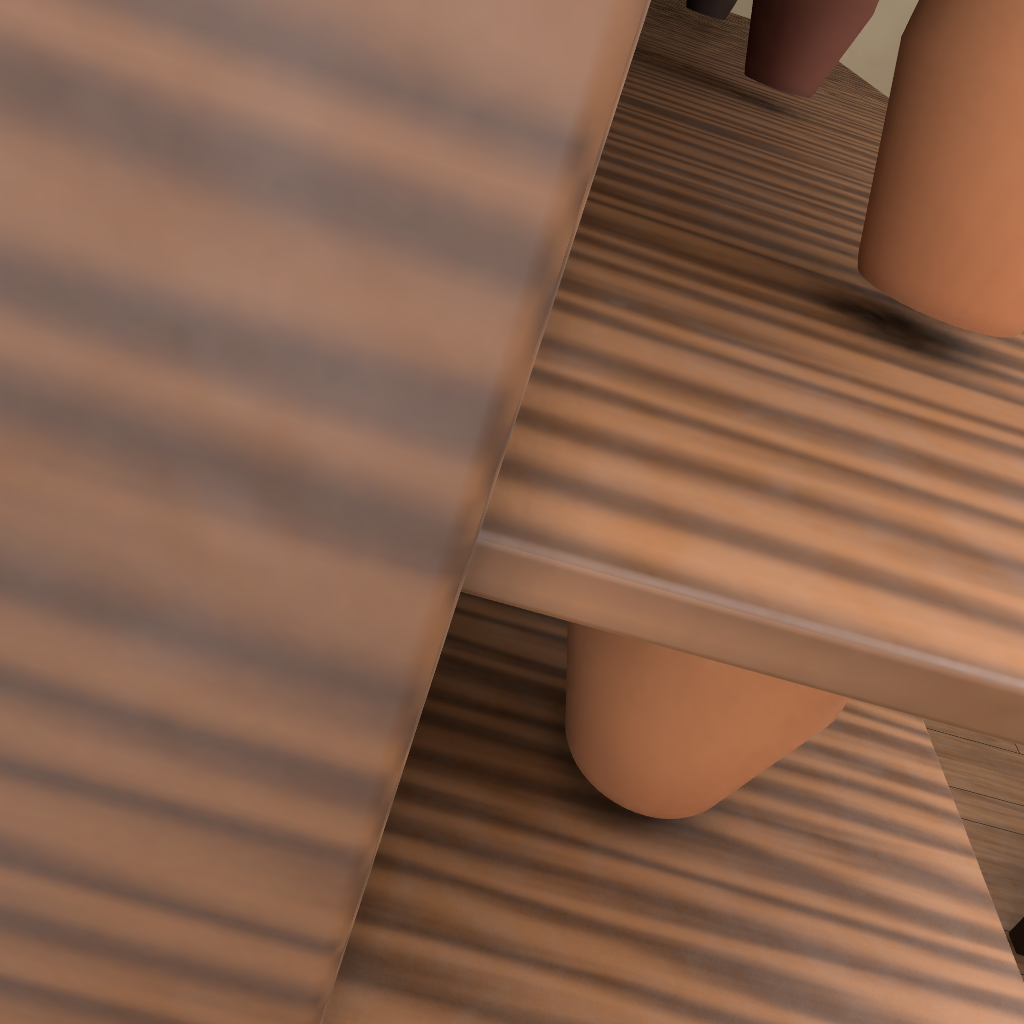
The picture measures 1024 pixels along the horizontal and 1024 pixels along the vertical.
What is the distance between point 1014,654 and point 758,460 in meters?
0.139

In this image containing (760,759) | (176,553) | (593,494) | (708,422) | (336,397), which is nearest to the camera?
(336,397)

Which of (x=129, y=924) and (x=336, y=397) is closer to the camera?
(x=336, y=397)

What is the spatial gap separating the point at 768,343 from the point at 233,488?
0.410m

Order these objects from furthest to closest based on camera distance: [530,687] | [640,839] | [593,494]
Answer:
1. [530,687]
2. [640,839]
3. [593,494]

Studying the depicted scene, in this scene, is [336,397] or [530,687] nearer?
[336,397]

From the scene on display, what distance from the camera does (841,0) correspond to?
1.349 metres

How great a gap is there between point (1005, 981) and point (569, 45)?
111.6cm

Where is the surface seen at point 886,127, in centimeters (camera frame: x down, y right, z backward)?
(-25.4, 24.7, -64.0)

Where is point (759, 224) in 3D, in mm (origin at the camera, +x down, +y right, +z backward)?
(-252, 217, -852)

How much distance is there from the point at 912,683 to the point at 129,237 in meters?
0.310

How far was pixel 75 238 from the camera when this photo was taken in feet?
0.818

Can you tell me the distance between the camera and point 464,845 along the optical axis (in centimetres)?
96.7

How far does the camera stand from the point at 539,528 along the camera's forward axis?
1.192 ft

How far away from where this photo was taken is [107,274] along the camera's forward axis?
0.833 feet

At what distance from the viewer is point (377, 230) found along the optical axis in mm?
242

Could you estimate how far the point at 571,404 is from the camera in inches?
17.97

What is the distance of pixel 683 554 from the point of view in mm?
376

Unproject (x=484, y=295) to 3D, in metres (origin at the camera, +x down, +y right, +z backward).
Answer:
(-0.055, -0.007, -0.249)

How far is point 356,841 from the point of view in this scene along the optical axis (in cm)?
37.0

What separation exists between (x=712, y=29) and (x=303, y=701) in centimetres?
241.6

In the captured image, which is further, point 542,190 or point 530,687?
point 530,687
